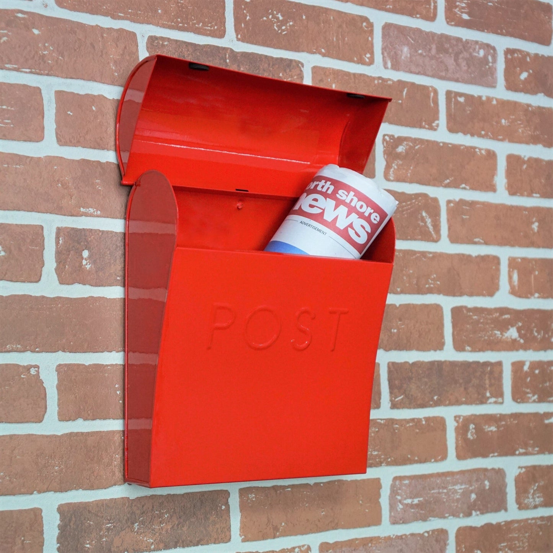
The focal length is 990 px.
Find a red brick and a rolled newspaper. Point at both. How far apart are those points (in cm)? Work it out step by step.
Red brick: at (229, 58), depth ~ 107.3 cm
Rolled newspaper: at (334, 216), depth ~ 98.8 cm
Offset in the image plane ~ 20.8 cm
Depth offset = 107.3 - 98.8 = 8.5 cm
Total distance = sqrt(offset in the image plane**2 + depth offset**2) = sqrt(20.8**2 + 8.5**2) = 22.5 cm
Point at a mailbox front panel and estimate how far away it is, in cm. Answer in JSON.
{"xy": [265, 367], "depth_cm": 97.5}
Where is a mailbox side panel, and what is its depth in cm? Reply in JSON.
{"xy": [145, 310], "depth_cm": 97.1}
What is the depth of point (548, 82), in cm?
125.5
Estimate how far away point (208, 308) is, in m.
0.941
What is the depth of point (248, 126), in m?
1.034
